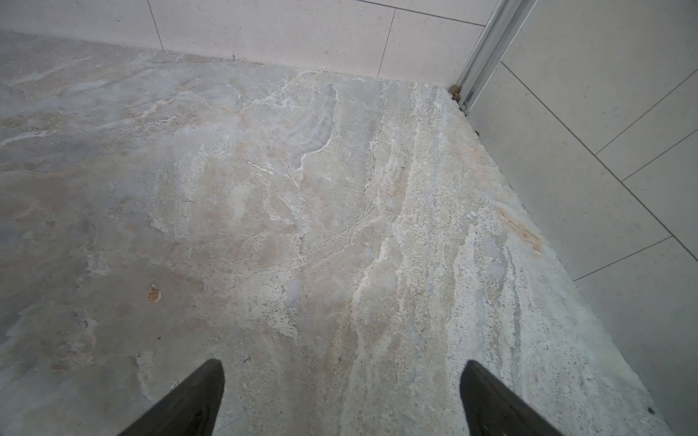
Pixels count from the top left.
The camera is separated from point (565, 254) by 11.4 inches.
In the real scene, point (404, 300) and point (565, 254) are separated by 9.8 inches, point to point.
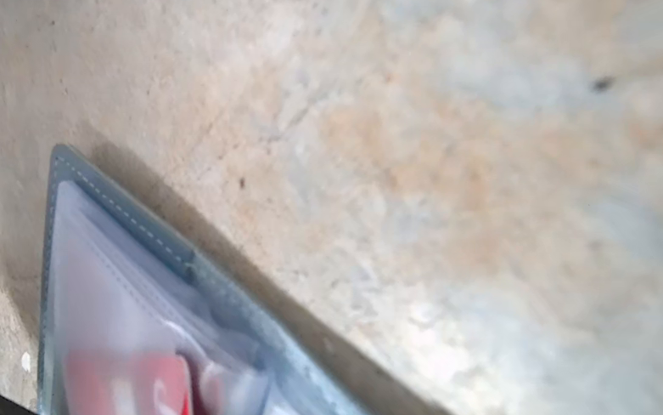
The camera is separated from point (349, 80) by 3.2 inches.
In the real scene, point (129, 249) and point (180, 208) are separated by 0.6 inches, point to point.
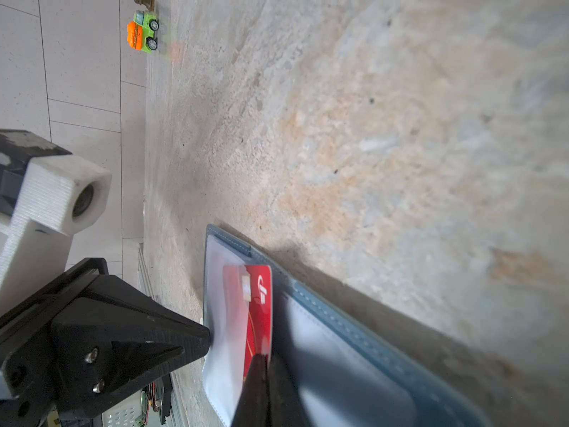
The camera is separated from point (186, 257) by 9.3 inches.
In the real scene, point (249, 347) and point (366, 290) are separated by 2.5 inches, point to point.
